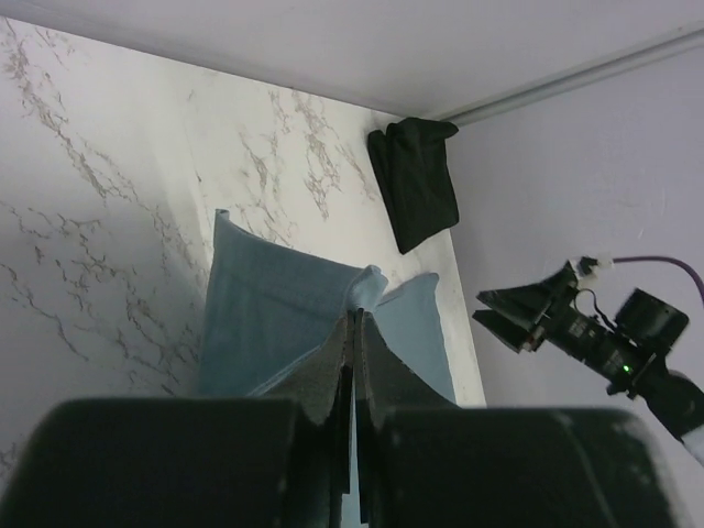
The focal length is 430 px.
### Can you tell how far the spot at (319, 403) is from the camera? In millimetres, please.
73 millimetres

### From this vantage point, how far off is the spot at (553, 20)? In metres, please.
0.445 metres

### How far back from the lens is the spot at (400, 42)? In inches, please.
16.3 inches

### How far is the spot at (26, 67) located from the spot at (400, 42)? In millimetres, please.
306 millimetres

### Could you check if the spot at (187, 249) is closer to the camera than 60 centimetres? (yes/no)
yes

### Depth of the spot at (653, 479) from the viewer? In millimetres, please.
30 millimetres

